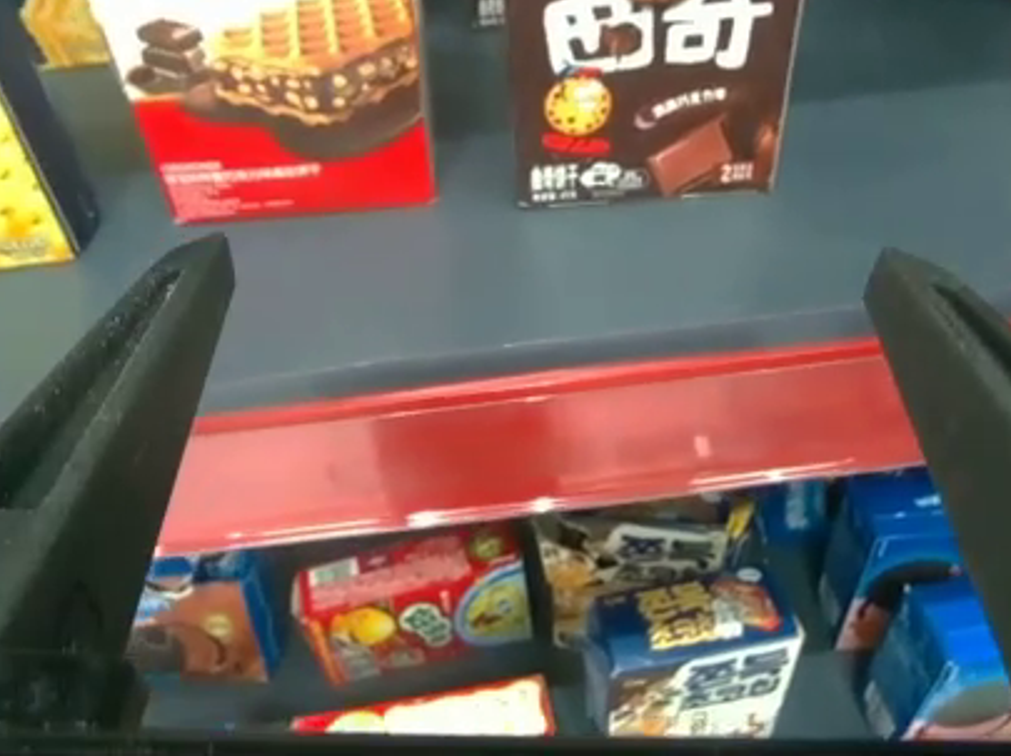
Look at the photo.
Query: What is the true 3D distance from the red edge strip at (493, 447) to the orange box at (415, 602) (inches)? Just the number.
Result: 14.4
Query: Could you tell me how long the orange box at (415, 602) is in the real world (inches)? Just the number.
Result: 6.1
Query: How far away from the viewer does the orange box at (415, 602) sit (inches)? Just the number.
Result: 22.1
